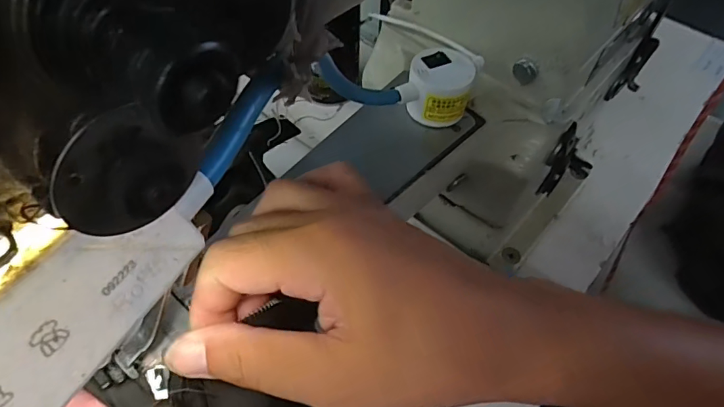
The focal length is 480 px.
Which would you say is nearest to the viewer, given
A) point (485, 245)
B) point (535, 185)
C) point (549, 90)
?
point (549, 90)

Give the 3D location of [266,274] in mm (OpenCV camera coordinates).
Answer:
(-34, 25, 170)

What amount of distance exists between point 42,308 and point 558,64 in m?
0.265

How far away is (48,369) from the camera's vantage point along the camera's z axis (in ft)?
0.295

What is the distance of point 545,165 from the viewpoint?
12.75 inches

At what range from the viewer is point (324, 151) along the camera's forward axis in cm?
27.0

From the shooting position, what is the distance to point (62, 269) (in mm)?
91

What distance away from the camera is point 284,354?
0.169m

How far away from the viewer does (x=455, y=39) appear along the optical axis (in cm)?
30.1

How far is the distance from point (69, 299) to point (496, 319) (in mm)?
131

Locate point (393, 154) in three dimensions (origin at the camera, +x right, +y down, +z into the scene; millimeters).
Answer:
(18, -28, 271)

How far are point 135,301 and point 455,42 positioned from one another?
257mm

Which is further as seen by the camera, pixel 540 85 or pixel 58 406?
pixel 540 85

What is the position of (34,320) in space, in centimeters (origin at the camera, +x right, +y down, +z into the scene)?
(-6.0, 2.1, 8.8)

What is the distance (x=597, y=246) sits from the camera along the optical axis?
0.421 m

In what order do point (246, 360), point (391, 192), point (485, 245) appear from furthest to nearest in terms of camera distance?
point (485, 245) > point (391, 192) > point (246, 360)

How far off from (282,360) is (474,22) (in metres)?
0.224

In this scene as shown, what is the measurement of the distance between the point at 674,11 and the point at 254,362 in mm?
665

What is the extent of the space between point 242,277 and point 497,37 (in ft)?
0.676

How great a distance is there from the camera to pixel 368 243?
16.7 centimetres

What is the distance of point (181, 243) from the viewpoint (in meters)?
0.111

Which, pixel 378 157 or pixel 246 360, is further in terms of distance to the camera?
pixel 378 157

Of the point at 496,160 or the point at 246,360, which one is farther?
the point at 496,160
